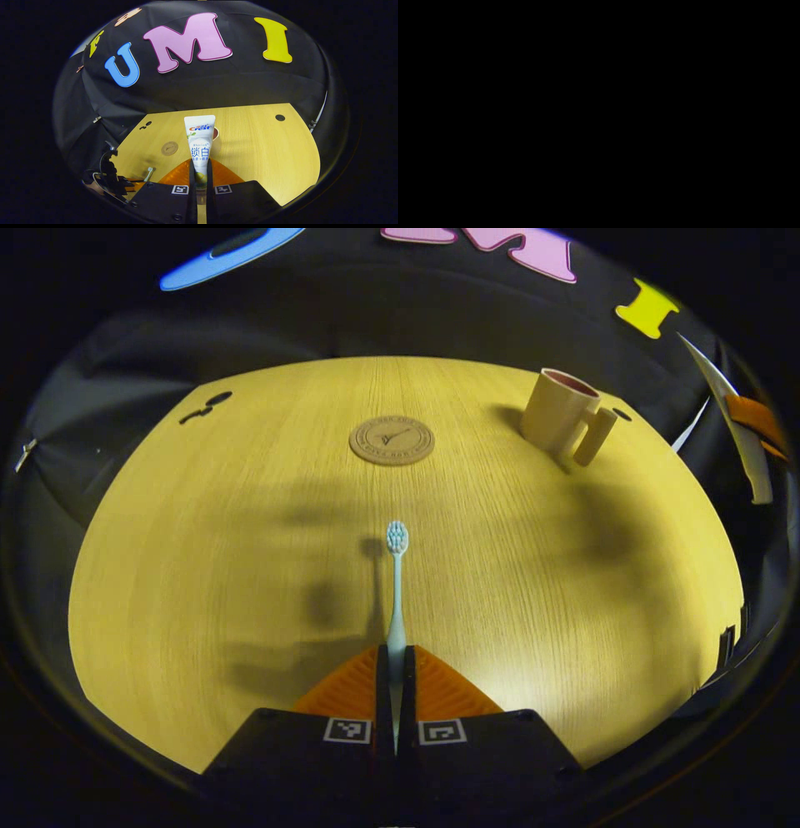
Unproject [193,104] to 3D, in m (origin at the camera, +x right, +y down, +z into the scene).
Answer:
(-0.037, -0.071, 0.612)

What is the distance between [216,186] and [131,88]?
0.71 m

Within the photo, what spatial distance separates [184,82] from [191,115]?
0.849 feet

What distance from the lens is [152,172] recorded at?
318 mm

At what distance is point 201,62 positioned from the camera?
0.39 m

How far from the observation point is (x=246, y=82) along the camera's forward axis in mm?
428

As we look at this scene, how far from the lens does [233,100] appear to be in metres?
0.54

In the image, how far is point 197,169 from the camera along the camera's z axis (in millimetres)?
112

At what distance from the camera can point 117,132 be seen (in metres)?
0.76

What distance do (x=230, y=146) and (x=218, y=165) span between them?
280 millimetres

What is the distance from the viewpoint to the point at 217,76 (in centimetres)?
42.9

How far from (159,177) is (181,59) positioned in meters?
0.57

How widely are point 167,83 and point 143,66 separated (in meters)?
0.18

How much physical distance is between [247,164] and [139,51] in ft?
2.36

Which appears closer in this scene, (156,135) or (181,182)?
(181,182)

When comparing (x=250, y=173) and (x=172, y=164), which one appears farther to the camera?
(x=172, y=164)

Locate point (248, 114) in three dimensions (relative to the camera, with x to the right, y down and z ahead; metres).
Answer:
(0.269, 0.001, 0.498)

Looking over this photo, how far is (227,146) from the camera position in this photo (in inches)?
14.41

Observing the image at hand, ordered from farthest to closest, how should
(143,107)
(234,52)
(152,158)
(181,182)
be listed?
(143,107)
(152,158)
(234,52)
(181,182)

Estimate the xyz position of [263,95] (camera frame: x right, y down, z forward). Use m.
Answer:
(0.357, -0.119, 0.463)

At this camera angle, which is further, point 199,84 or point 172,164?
point 199,84

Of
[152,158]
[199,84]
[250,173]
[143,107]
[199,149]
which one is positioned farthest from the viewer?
[143,107]

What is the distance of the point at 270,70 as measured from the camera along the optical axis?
1.114 ft
